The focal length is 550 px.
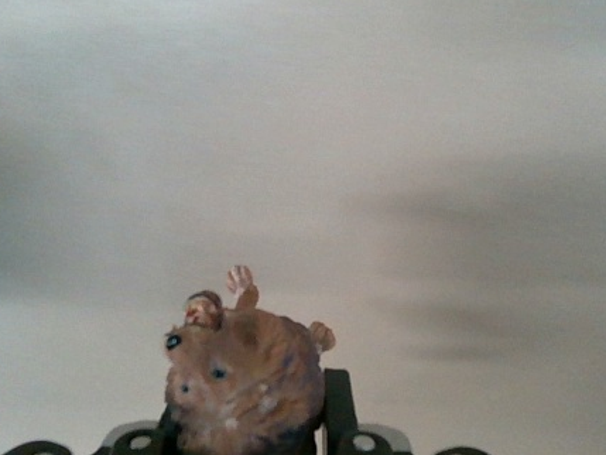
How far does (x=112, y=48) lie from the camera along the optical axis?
252mm

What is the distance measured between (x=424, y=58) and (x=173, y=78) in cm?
11.4

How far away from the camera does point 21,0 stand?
252 millimetres

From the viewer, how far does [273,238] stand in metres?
0.273

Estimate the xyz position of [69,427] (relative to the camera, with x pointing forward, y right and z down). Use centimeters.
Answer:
(36.0, -15.4, 13.2)

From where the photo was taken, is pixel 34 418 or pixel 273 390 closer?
pixel 273 390

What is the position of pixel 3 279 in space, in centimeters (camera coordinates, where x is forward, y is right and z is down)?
(32.3, -17.8, 3.1)

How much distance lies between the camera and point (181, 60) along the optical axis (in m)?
0.247

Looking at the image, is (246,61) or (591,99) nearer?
(591,99)

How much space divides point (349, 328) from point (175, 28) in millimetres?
168

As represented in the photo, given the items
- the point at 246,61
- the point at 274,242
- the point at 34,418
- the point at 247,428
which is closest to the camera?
the point at 247,428

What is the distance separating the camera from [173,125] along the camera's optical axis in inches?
10.27

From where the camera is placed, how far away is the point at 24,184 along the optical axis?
0.293m

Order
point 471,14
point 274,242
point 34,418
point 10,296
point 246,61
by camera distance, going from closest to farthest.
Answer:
1. point 471,14
2. point 246,61
3. point 274,242
4. point 10,296
5. point 34,418

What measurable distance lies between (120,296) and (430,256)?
0.563 feet

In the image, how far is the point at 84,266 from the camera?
0.306 meters

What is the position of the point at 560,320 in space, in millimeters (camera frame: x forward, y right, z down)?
(257, 121, 43)

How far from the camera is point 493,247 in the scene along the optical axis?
0.250 m

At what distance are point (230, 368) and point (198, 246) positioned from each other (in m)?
0.178

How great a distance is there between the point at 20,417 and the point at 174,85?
26.0 centimetres

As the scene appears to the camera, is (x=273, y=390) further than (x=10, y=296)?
No

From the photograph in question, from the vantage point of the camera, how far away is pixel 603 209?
23.3 cm

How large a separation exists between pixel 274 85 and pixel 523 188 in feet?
0.386
